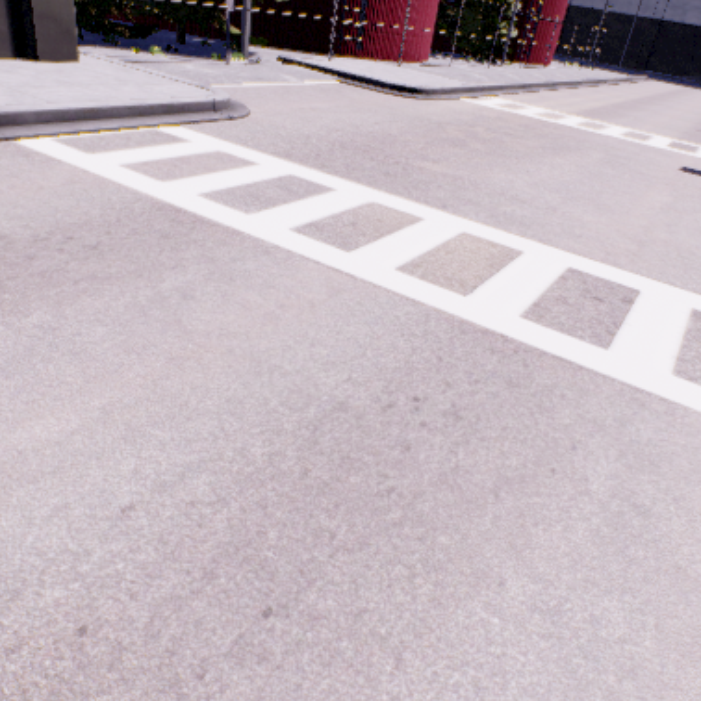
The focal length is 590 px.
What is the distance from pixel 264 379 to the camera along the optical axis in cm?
416

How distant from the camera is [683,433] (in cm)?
427

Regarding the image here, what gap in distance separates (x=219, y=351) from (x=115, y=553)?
1.85 meters

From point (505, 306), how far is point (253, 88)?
39.0 feet

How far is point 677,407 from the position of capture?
15.0 ft

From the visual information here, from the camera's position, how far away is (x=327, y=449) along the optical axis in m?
3.61

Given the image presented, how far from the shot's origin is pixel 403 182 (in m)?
9.28

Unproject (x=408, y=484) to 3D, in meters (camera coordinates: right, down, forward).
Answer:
(0.35, 0.78, 3.44)

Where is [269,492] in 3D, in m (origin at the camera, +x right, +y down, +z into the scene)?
(-0.43, 0.77, 3.25)

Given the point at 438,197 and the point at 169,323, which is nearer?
the point at 169,323

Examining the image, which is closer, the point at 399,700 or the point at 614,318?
the point at 399,700

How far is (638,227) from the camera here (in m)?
9.02

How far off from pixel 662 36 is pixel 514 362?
77.6 m

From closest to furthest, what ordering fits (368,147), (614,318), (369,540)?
(369,540), (614,318), (368,147)

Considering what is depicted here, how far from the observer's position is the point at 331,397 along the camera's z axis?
4.08 meters

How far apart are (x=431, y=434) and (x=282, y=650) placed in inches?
68.7

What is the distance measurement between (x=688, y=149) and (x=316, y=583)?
1939 centimetres

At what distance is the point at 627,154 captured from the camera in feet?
48.8

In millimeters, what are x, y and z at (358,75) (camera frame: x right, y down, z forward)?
(302, -8626, 18601)

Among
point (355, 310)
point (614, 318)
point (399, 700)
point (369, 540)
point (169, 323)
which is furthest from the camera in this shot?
point (614, 318)

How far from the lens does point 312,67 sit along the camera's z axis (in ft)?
63.6

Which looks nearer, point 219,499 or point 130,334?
point 219,499

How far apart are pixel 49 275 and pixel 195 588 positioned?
342cm
